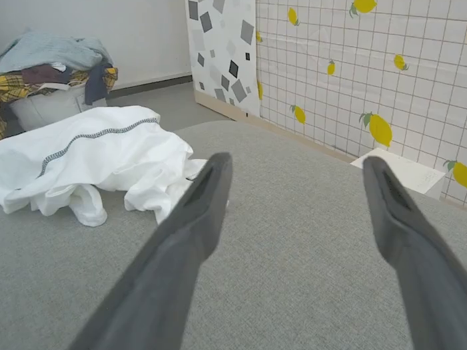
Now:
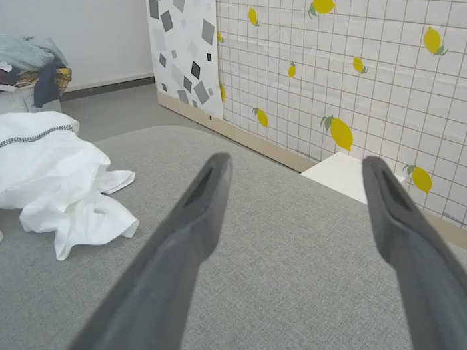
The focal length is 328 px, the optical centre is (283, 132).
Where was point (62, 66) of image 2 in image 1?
[110, 66]
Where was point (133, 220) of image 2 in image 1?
hidden
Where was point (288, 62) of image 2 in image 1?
[327, 60]
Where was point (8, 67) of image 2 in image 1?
[62, 67]
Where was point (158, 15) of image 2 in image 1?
[198, 16]
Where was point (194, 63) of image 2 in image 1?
[233, 62]
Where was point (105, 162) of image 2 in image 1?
[189, 150]
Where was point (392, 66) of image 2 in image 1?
[434, 63]
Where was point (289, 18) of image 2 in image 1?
[329, 17]
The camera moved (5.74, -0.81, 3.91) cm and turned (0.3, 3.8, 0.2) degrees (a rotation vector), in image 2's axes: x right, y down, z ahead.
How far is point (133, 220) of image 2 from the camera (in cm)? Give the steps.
Match in image 1: hidden, so can't triangulate
Depth by eye ≈ 32.9 cm
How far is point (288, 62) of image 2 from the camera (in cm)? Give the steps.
Match in image 1: (327, 60)
Lens distortion: small
With the camera's turn undone = (327, 60) rotated by (-0.3, -3.8, -0.2) degrees = (305, 62)
Shift in x = 305 - 288 = 17 px
Pixels from centre = 305 - 283 = 22 px
Depth = (focal length * move right - pixels from centre * move ahead) / shift = (328 * 5.74 - 22 * 3.91) / 17 = (1882.72 - 86.02) / 17 = 1796.7 / 17 = 105.7 cm
